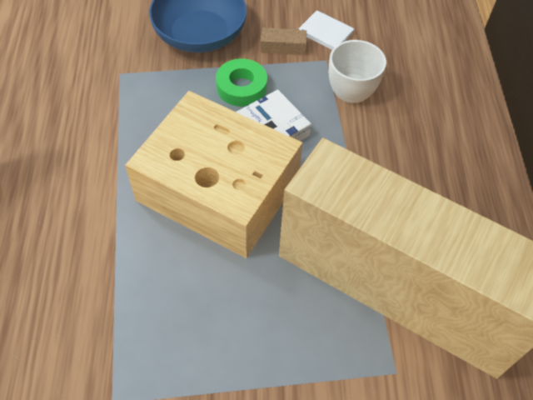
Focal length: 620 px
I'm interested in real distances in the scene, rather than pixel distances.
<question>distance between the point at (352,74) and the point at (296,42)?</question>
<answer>0.087 m.</answer>
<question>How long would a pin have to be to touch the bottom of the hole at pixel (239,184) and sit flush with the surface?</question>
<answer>0.005 m.</answer>
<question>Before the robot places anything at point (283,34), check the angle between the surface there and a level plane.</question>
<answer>0 deg.</answer>
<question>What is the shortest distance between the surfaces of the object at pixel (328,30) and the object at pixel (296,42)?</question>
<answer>0.008 m.</answer>
